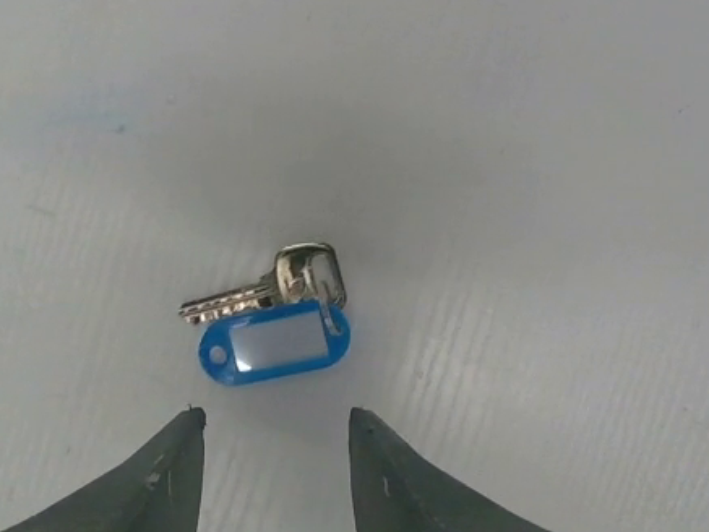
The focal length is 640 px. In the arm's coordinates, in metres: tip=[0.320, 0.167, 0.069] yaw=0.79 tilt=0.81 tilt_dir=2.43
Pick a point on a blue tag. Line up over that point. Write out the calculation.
Blue tag: at (284, 341)
Where the gripper would land: (291, 392)
Offset right in the picture ≈ -0.002 m
Offset up in the picture ≈ 0.016 m
Picture right, in the arm's axes = (cos(yaw), sin(yaw)) = (cos(0.79), sin(0.79)) = (0.704, 0.710)
Picture up, in the arm's axes = (-sin(yaw), cos(yaw)) = (-0.710, 0.704)
Move = offset right × picture right + offset up × picture up = -0.002 × (0.704, 0.710) + 0.016 × (-0.710, 0.704) = (-0.013, 0.010) m
New position = tip + move = (0.320, 0.167) + (-0.013, 0.010) = (0.307, 0.177) m
Length of the move = √((-0.013)² + 0.010²) = 0.016 m
Lined up before the move (within 0.02 m)? 0.016 < 0.02, so yes
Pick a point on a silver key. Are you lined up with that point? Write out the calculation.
Silver key: at (305, 273)
Where the gripper would land: (291, 392)
Offset right in the picture ≈ 0.004 m
Offset up in the picture ≈ 0.038 m
Picture right, in the arm's axes = (cos(yaw), sin(yaw)) = (cos(0.79), sin(0.79)) = (0.704, 0.710)
Picture up, in the arm's axes = (-sin(yaw), cos(yaw)) = (-0.710, 0.704)
Move = offset right × picture right + offset up × picture up = 0.004 × (0.704, 0.710) + 0.038 × (-0.710, 0.704) = (-0.024, 0.030) m
New position = tip + move = (0.320, 0.167) + (-0.024, 0.030) = (0.296, 0.197) m
Length of the move = √((-0.024)² + 0.030²) = 0.038 m
Lined up (within 0.02 m)? 0.038 ≥ 0.02, so no
